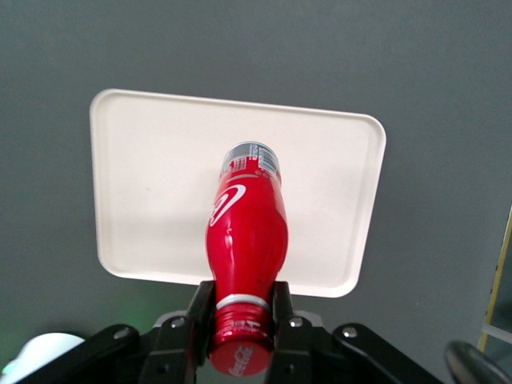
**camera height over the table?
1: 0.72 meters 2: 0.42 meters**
2

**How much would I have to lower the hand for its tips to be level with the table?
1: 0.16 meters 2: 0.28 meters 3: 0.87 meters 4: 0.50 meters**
2

